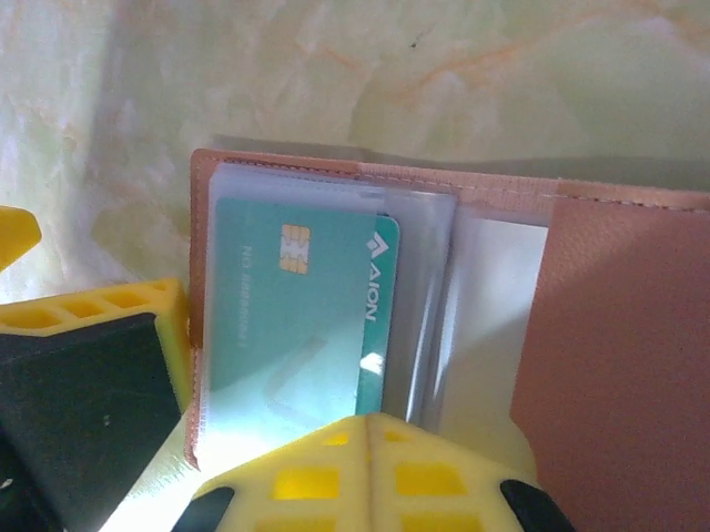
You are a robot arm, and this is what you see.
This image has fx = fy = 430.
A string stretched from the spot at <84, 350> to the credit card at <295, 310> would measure 4.6 cm.
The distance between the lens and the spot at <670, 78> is 6.7 cm.
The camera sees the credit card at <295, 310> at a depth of 10.3 cm.
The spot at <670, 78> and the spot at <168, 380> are 12.7 cm apart.
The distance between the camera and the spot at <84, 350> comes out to 9.2 cm.
